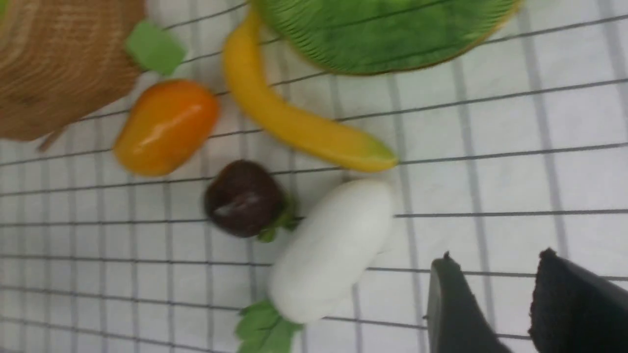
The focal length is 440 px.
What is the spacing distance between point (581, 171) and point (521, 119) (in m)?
0.05

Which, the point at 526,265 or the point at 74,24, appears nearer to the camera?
the point at 526,265

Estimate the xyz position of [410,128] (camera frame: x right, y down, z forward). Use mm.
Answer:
(66, -43, 339)

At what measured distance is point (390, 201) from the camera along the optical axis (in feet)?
1.06

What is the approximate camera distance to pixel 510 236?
0.30m

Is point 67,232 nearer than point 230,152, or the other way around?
point 230,152

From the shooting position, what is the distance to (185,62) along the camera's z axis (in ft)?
1.41

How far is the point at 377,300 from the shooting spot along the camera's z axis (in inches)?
13.26

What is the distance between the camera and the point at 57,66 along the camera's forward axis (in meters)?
0.40

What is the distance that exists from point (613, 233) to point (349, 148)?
17.8 cm

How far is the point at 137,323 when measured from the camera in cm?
43.1

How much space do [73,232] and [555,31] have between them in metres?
0.48

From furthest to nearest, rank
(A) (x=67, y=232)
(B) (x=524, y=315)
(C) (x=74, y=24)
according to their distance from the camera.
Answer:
(A) (x=67, y=232) > (C) (x=74, y=24) > (B) (x=524, y=315)

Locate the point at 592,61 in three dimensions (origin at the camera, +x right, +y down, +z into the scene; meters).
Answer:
(0.174, -0.080, 0.289)

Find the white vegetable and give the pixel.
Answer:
(328, 249)

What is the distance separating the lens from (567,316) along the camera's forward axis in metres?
0.10

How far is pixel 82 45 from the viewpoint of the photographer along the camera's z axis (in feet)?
1.31

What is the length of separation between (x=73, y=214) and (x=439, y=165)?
0.39 metres
